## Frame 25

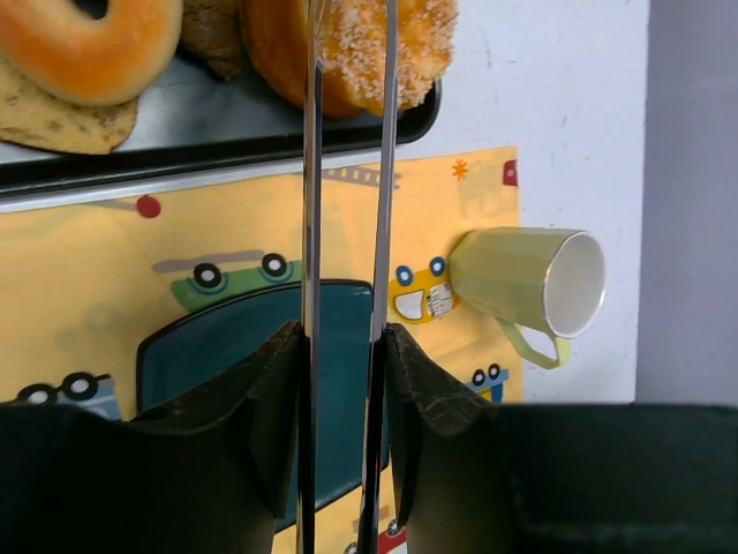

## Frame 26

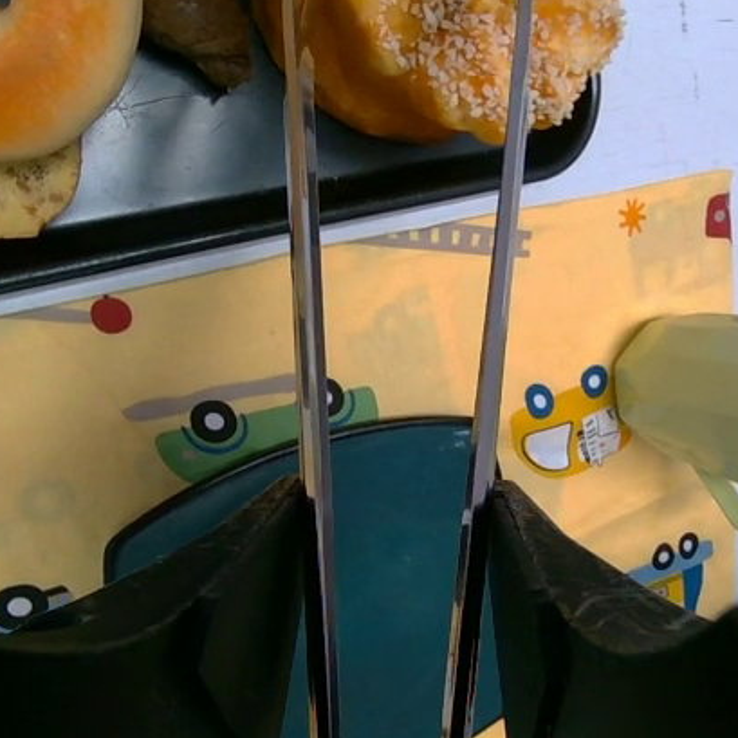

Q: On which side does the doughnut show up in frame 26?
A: Left
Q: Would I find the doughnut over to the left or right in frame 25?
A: Left
